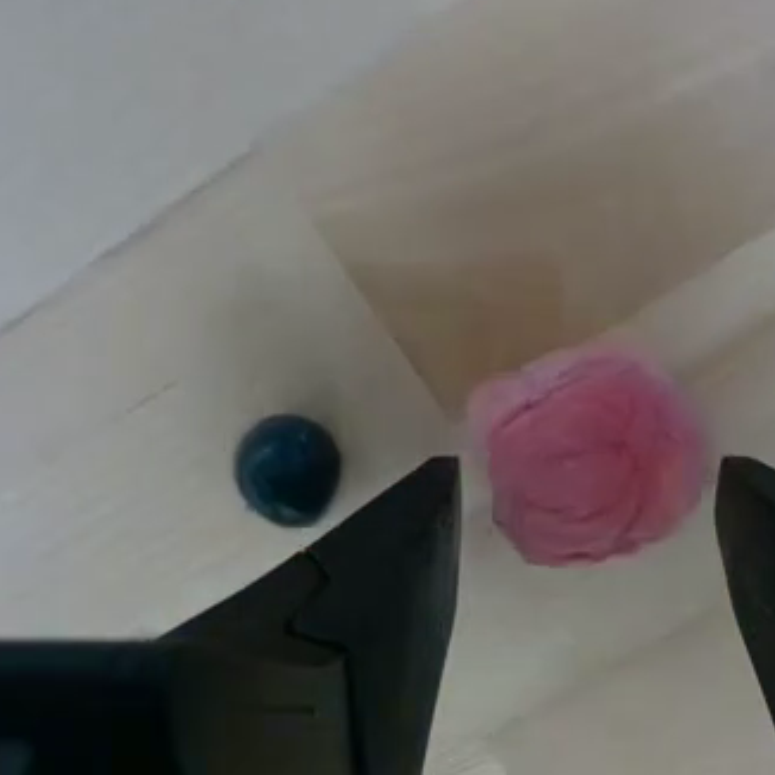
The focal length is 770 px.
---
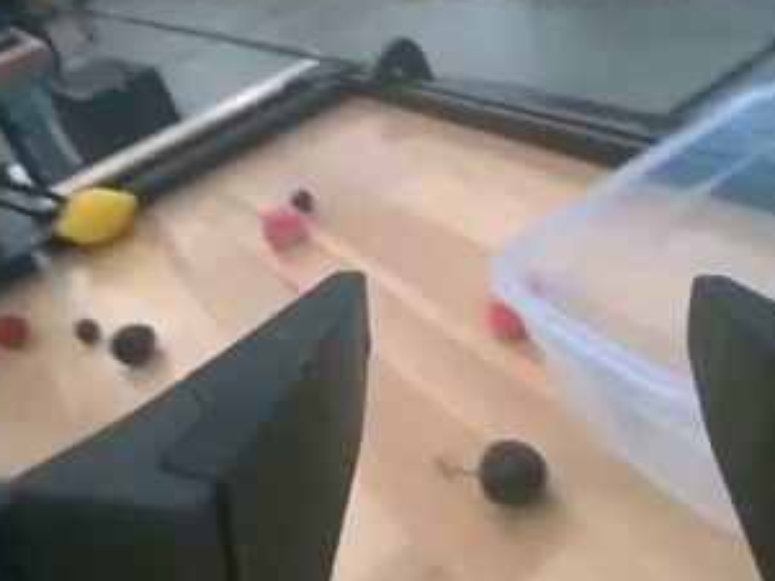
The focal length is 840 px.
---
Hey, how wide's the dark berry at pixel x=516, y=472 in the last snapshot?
Roughly 1.0 inches
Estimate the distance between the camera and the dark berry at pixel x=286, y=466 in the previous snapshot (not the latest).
Roughly 4.5 inches
